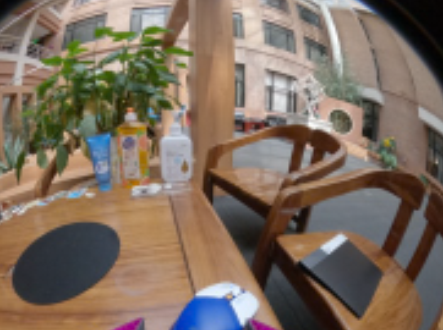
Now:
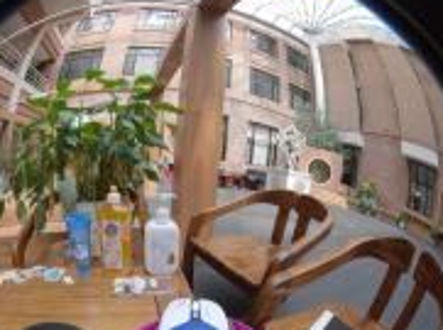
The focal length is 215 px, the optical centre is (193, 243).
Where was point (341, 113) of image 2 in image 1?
[358, 69]
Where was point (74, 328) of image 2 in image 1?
[94, 224]
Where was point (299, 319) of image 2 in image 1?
[312, 237]
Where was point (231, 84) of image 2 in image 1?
[244, 35]
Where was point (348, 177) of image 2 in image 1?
[369, 131]
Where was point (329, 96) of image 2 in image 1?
[345, 52]
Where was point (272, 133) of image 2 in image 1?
[291, 81]
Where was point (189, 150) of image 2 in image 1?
[204, 90]
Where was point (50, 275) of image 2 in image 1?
[72, 195]
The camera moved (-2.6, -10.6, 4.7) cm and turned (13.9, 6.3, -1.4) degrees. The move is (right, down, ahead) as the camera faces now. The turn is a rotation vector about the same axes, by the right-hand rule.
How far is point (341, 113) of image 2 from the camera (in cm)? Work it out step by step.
Match in image 1: (358, 69)
Lens distortion: too large to triangulate
Estimated depth ≈ 529.5 cm
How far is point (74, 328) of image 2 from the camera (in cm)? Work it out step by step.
Match in image 1: (94, 224)
Lens distortion: too large to triangulate
Estimated depth ≈ 32.1 cm
